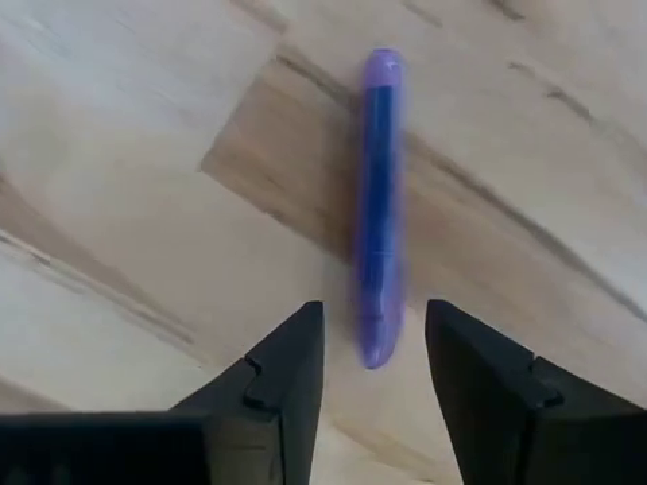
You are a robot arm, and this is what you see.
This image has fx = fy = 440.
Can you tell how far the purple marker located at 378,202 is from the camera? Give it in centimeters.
About 11.9 cm.
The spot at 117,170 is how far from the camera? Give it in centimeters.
Roughly 11.5 cm.
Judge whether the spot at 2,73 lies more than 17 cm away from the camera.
No
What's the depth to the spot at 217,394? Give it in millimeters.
About 63 mm from the camera.
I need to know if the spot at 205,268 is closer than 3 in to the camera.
No
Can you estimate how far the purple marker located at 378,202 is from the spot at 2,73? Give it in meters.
I get 0.097 m.
